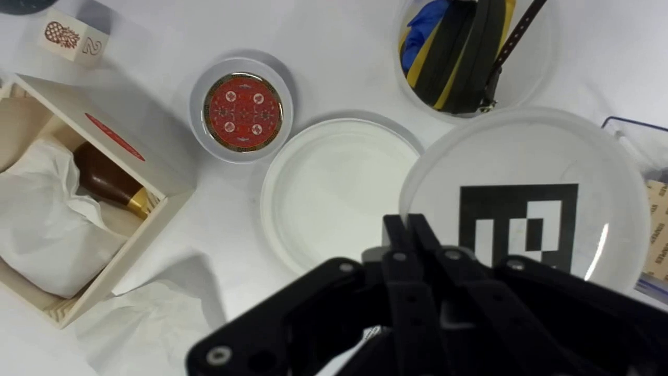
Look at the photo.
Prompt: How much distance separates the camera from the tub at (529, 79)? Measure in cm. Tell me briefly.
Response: Roughly 33.7 cm.

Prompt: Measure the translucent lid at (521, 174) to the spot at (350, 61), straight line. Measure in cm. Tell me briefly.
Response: Looks like 19.8 cm.

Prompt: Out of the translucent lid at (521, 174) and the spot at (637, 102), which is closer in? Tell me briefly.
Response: The translucent lid at (521, 174) is nearer the lens.

